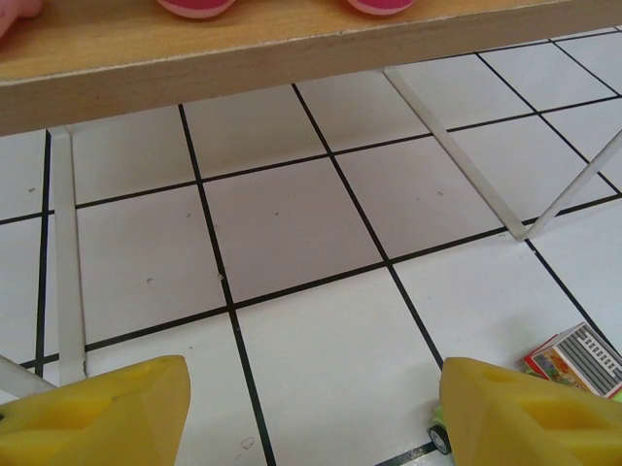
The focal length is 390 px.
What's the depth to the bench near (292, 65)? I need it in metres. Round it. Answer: 0.09 m
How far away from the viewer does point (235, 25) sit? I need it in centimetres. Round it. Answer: 9 cm
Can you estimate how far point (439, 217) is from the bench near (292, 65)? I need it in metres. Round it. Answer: 0.20 m
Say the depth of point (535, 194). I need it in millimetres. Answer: 285 mm
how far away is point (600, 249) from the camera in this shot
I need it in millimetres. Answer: 259 mm
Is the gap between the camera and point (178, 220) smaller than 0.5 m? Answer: Yes
